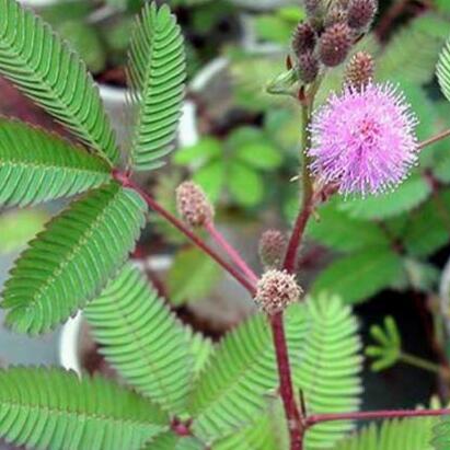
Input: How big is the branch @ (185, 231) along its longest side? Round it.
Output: 0.04 m
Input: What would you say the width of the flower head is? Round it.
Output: 0.02 m
